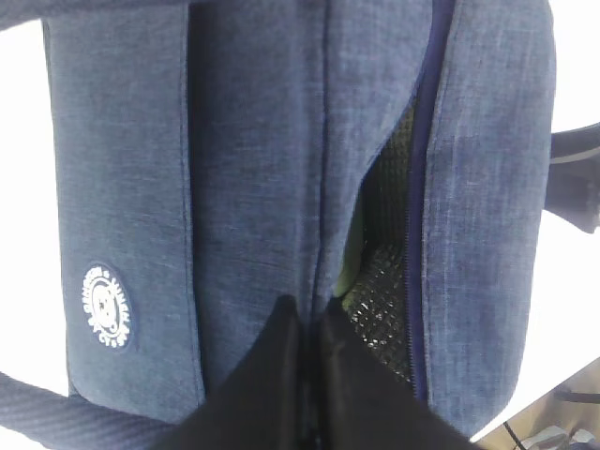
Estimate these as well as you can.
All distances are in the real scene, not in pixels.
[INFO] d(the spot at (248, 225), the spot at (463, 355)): 2.7 inches
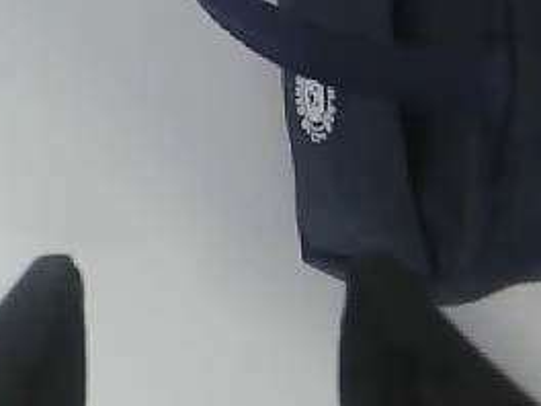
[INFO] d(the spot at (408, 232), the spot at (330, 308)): 5.1 inches
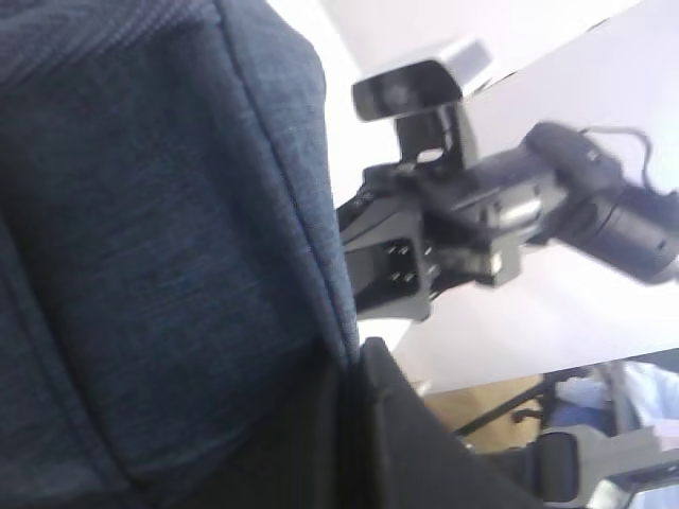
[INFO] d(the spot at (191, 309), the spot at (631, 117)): 47.2 inches
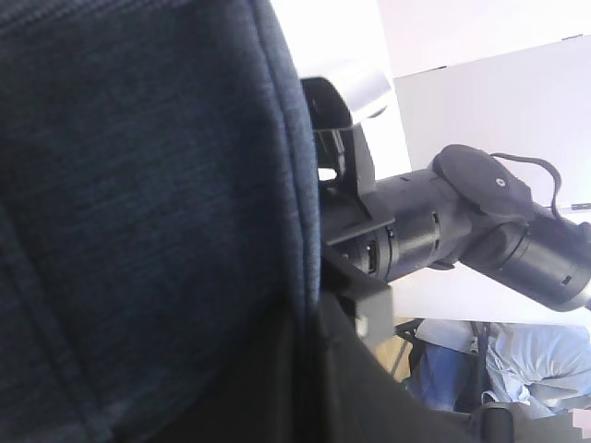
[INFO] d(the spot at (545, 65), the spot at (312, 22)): 29.9 inches
